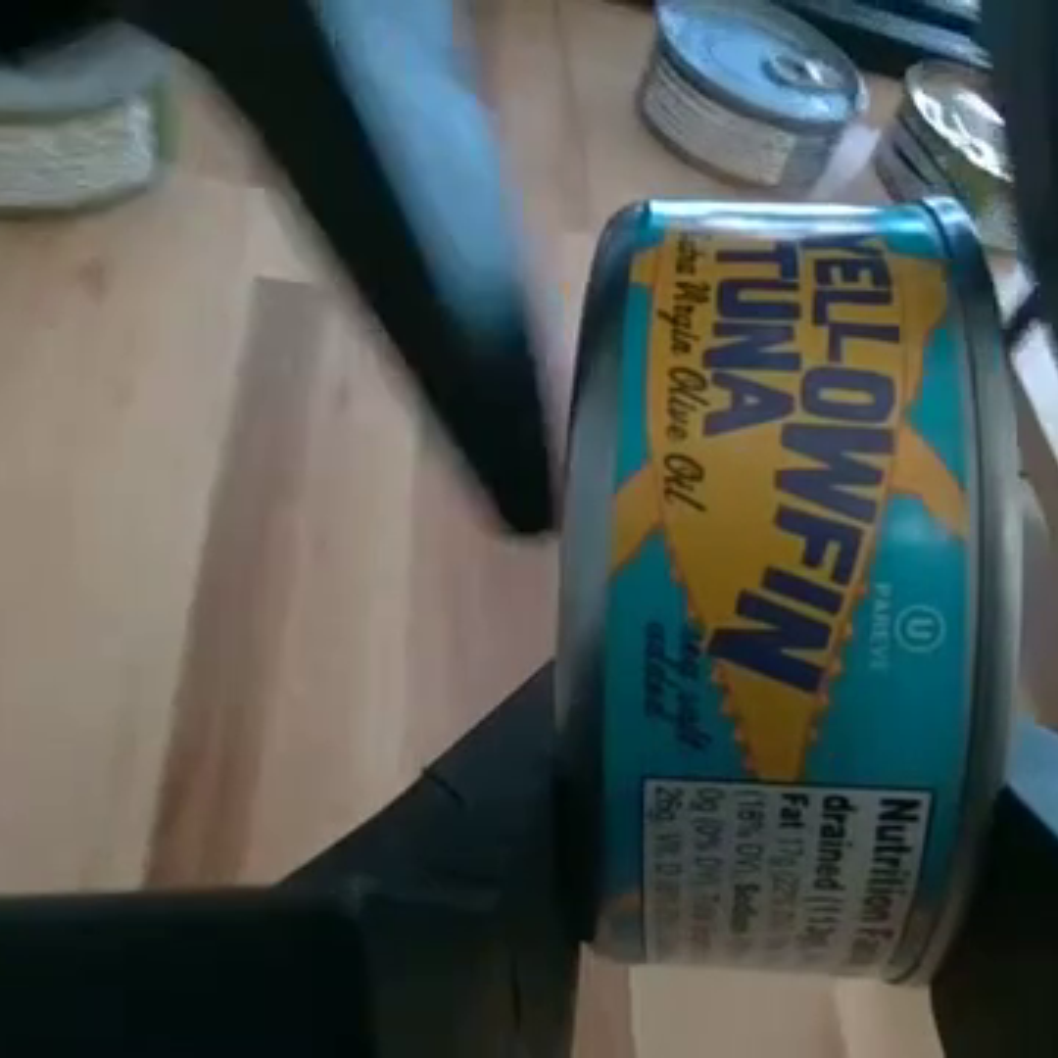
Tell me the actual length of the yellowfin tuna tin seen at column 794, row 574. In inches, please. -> 2.6
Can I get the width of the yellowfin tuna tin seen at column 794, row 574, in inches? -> 1.4
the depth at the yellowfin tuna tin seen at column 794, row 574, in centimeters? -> 7.1
